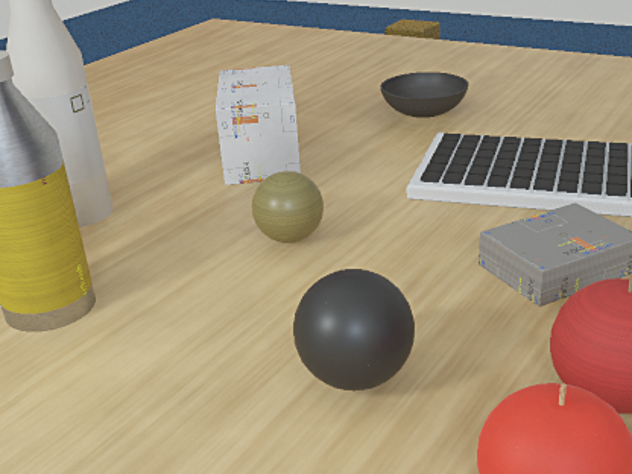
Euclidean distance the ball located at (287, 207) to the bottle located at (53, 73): 8.4 inches
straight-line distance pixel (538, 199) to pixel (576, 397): 13.1 inches
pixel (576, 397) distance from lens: 14.4 inches
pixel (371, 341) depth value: 17.4 inches
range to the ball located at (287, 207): 24.4 inches
